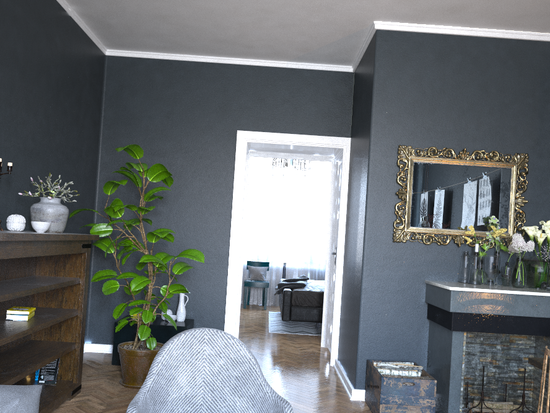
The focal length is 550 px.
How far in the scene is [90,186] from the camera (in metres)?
5.31

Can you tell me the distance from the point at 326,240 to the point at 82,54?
603cm

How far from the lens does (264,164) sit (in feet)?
33.0

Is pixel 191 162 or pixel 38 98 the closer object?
pixel 38 98

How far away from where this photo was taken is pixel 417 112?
4.42 metres

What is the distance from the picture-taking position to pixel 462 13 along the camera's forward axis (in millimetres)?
4183

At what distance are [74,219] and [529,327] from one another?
3812 mm

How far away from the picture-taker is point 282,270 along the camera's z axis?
32.9 ft

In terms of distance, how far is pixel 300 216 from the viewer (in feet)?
32.9

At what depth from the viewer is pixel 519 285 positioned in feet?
13.2

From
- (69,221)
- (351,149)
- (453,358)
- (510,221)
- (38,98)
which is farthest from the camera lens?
(351,149)

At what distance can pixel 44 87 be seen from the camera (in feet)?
13.7

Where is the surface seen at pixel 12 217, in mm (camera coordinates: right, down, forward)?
(-1567, 66, 3294)

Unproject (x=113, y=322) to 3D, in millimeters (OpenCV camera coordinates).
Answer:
(-1599, 1151, 5415)

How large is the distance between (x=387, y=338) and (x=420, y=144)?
157 centimetres

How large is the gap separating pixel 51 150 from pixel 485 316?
347cm

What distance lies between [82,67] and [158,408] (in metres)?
3.63

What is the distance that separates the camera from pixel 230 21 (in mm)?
4626

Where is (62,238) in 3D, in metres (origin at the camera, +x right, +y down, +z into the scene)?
(-1.31, 0.20, 3.40)

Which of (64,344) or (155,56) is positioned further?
(155,56)

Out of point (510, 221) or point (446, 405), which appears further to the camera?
point (510, 221)

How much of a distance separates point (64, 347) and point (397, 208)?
268 centimetres

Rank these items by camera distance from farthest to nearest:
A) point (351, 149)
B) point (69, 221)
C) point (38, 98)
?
point (351, 149), point (69, 221), point (38, 98)
